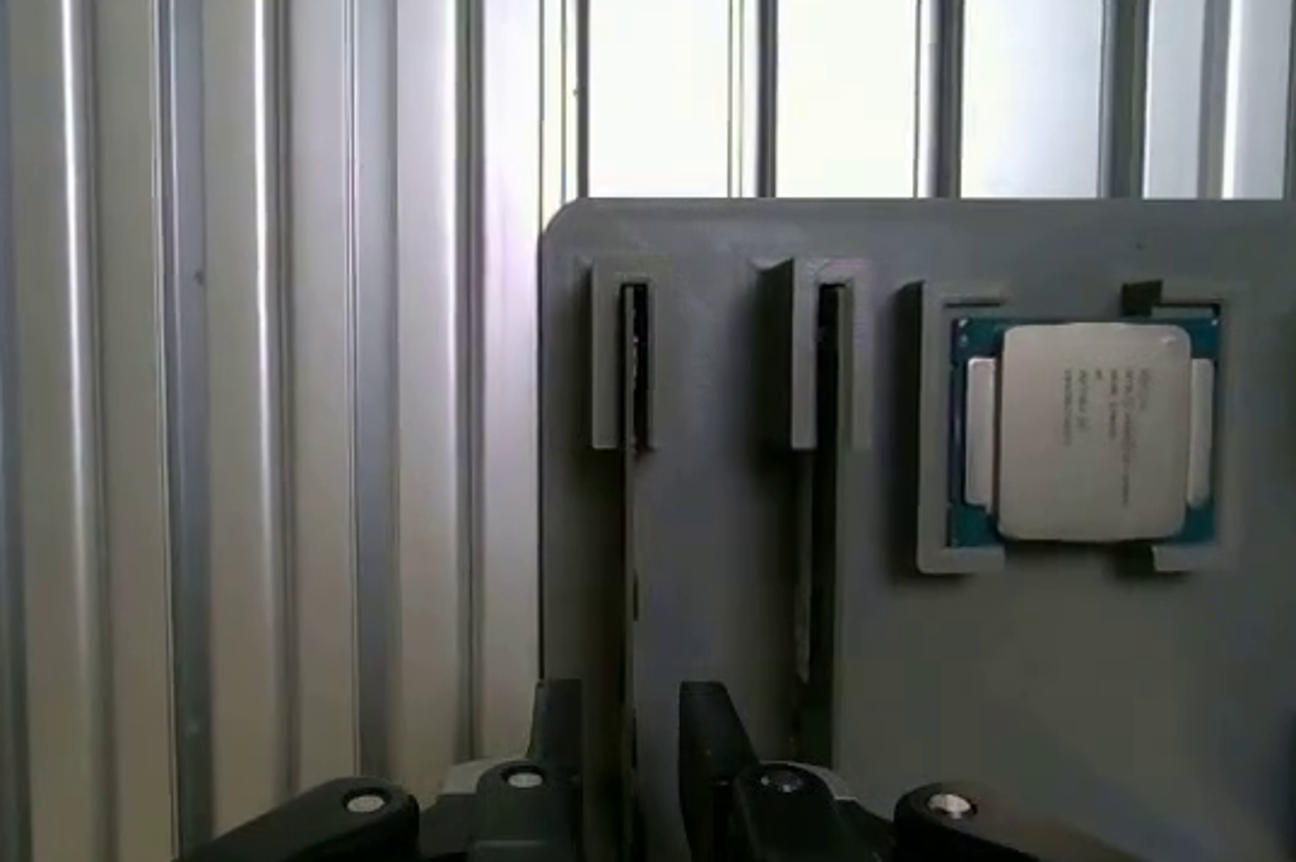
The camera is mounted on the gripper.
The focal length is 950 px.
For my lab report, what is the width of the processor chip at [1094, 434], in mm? Around 37mm across.
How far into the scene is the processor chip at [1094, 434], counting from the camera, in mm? About 181mm.
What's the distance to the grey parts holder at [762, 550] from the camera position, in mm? 196mm or so.
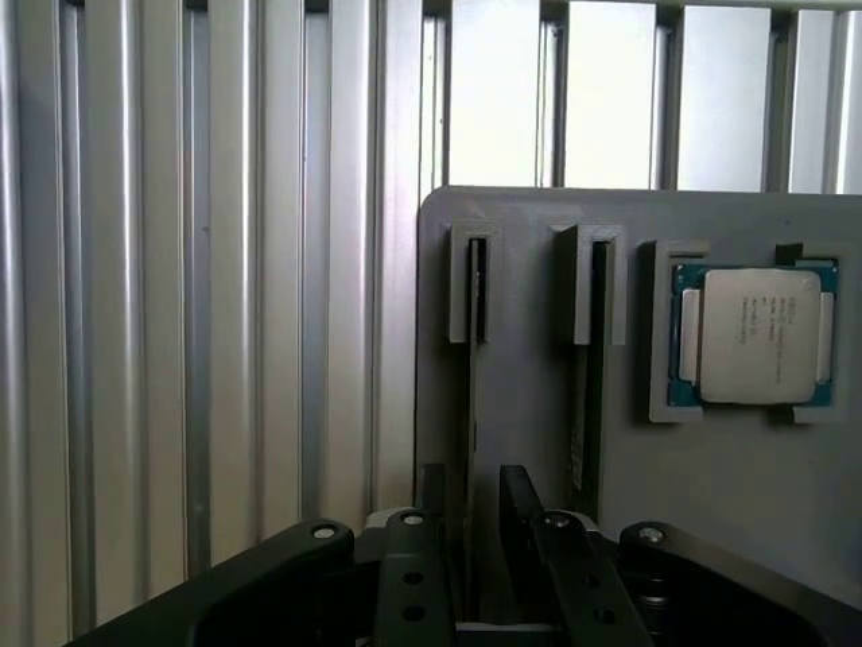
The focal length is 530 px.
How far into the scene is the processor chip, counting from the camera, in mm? About 163mm.
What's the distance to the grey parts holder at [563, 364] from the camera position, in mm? 177mm or so.
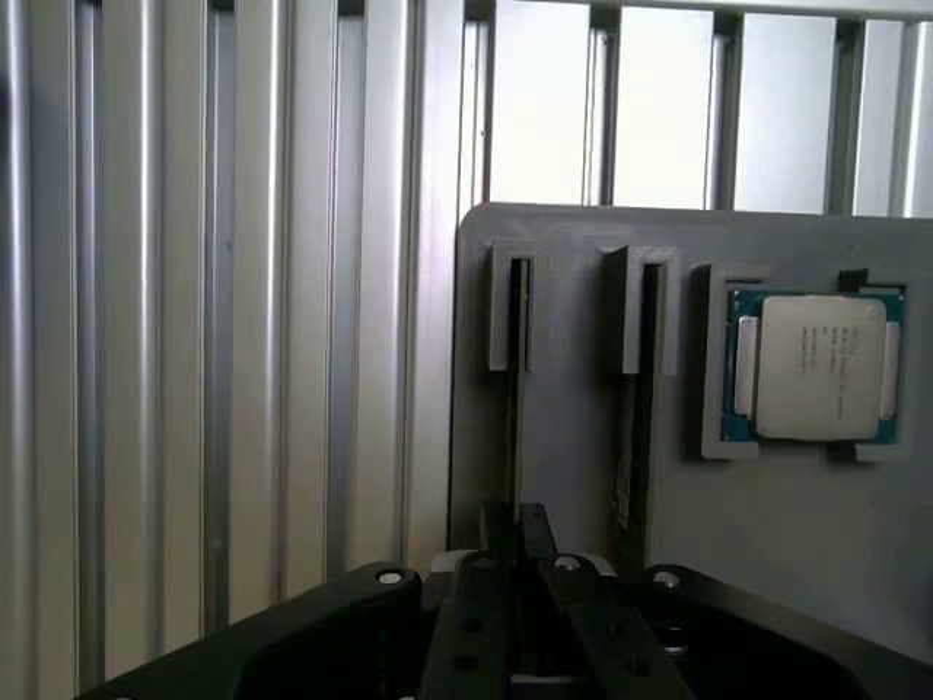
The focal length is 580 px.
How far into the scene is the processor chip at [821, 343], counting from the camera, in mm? About 165mm.
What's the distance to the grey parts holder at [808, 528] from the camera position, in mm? 182mm or so.
